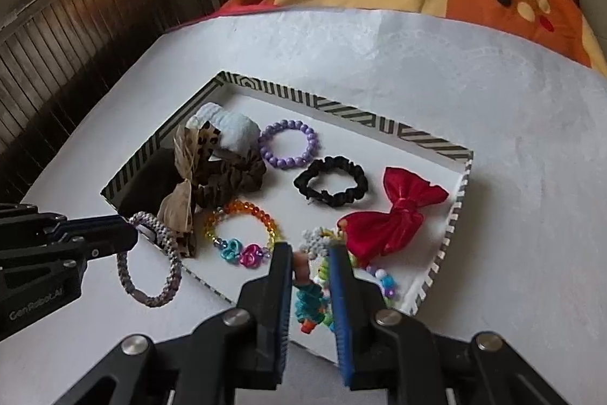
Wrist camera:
Query: How wide does the hand have to open to take the black scrunchie at [318, 166]? Tell me briefly.
Result: About 63 millimeters across.
Query: Taking depth into account, what's the distance between the tray at [375, 142] and the red bow at [372, 234]? Tell me briefly.
Result: About 122 millimeters, straight-line.
Query: Of the two, the black scrunchie at [318, 166] and the red bow, which is closest to the camera? Tell me briefly.
Result: Going with the red bow.
